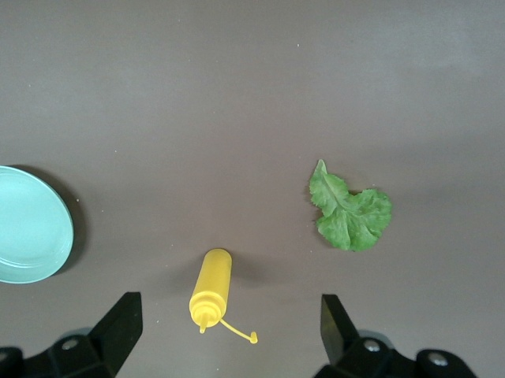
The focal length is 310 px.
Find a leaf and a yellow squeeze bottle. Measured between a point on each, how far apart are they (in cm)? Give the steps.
Leaf: at (353, 222), depth ≈ 49.4 cm
Yellow squeeze bottle: at (209, 298), depth ≈ 38.2 cm
Difference in the image plane ≈ 23.2 cm
Depth difference = 49.4 - 38.2 = 11.2 cm
Straight-line distance = √(difference in the image plane² + depth difference²) = √(23.2² + 11.2²) = 25.8 cm
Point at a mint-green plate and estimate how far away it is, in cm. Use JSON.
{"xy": [35, 220], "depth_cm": 49.3}
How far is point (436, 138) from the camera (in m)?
0.473
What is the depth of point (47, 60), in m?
0.436
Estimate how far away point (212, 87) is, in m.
0.449
